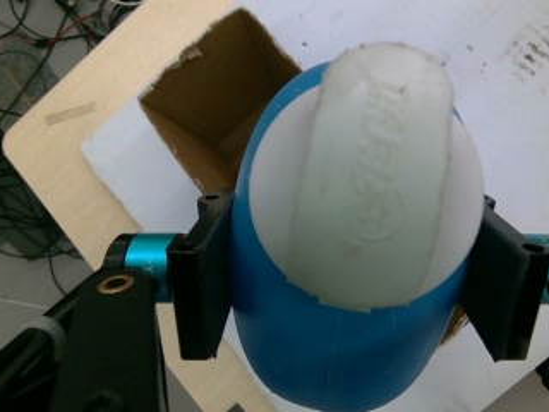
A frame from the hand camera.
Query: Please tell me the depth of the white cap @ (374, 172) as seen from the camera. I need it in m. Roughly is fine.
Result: approx. 0.06 meters
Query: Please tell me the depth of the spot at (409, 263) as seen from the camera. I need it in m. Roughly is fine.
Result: approx. 0.06 meters
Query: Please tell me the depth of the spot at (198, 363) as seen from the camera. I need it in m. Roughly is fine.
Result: approx. 0.41 meters
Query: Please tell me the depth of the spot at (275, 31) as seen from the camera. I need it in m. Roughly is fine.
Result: approx. 0.41 meters
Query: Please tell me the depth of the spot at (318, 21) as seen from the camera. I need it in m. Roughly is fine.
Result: approx. 0.40 meters
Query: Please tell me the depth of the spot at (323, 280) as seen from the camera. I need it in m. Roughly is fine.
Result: approx. 0.07 meters
